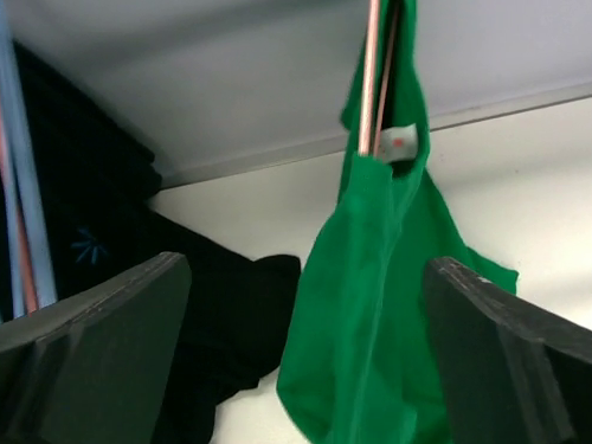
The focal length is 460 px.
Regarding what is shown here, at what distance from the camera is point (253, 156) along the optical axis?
70.2cm

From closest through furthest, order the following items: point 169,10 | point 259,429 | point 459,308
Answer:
point 459,308 < point 169,10 < point 259,429

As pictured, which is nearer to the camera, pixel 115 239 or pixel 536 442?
pixel 536 442

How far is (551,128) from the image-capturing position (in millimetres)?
626

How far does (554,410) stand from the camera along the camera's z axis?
65mm

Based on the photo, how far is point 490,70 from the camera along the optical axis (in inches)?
24.08

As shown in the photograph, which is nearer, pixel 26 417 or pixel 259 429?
pixel 26 417

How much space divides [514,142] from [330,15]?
31.8 cm

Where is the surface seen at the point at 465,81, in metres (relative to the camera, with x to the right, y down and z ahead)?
(0.235, -0.195, 0.622)

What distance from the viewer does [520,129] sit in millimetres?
635

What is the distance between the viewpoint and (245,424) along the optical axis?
542 mm

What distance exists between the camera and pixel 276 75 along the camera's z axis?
57.0 centimetres

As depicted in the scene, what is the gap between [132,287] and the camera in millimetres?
112

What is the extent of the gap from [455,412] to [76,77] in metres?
0.555

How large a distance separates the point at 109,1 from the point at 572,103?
0.611m

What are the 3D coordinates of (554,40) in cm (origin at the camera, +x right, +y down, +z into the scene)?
(33.8, -23.7, 57.7)

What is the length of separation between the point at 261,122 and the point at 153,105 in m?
0.144

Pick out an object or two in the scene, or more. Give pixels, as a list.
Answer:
- bright green short-sleeved cloth t-shirt (361,311)
- thin pale pink wire hanger (370,51)
